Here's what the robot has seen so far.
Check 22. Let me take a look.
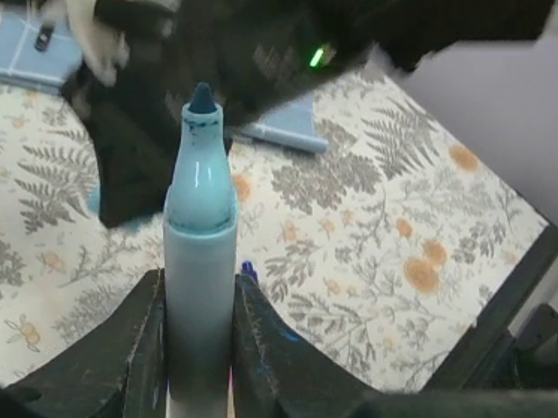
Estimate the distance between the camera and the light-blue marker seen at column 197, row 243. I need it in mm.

108 mm

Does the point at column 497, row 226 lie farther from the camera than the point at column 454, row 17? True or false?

true

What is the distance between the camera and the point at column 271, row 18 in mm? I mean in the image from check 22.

247 mm

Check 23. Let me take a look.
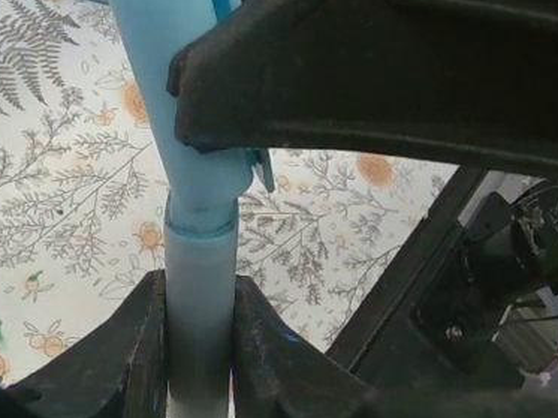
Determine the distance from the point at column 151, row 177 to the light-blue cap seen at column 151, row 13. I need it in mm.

362 mm

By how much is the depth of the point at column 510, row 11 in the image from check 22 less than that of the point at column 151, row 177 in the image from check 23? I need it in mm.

207 mm

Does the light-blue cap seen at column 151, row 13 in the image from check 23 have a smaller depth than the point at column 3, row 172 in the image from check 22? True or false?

true

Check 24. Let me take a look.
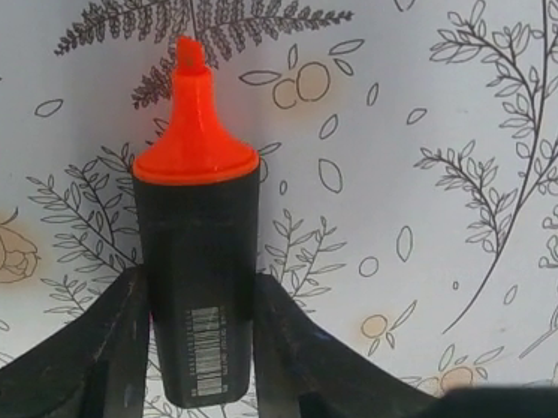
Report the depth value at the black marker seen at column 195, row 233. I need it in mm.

124 mm

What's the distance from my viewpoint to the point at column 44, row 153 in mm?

125 mm

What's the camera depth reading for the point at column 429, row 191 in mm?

155 mm

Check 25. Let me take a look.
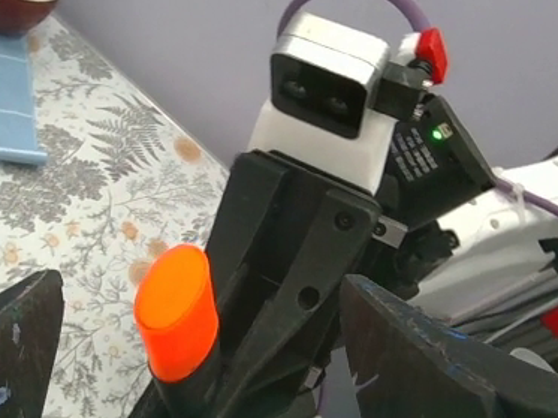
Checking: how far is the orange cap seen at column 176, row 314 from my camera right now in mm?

140 mm

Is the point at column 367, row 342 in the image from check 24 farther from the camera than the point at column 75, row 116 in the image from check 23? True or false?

false

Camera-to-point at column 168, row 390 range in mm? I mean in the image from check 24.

154 mm

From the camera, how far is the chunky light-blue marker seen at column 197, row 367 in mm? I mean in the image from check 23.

125 mm

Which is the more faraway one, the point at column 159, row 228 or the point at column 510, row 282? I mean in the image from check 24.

the point at column 510, row 282

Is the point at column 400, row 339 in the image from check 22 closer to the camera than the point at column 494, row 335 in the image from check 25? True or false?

true

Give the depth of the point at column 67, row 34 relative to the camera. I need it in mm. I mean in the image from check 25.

741 mm

